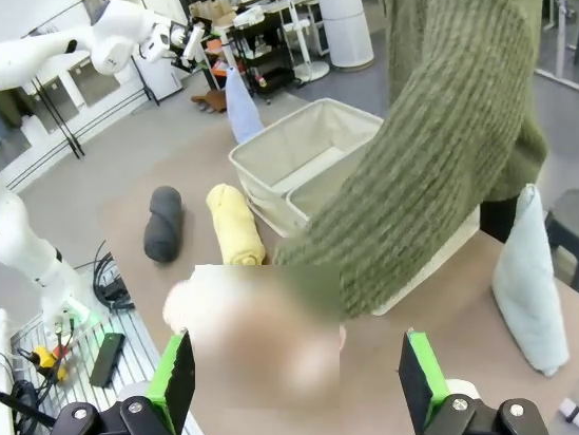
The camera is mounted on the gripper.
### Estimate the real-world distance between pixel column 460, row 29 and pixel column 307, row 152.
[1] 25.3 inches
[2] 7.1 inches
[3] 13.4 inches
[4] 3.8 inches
1

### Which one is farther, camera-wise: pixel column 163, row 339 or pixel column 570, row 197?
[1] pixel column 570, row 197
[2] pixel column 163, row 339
1

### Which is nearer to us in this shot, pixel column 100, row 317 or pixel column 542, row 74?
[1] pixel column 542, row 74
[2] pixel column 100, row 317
2

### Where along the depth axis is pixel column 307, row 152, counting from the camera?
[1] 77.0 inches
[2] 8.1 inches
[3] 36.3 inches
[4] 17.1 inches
3

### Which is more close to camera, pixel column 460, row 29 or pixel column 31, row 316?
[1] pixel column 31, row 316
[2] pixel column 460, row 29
2

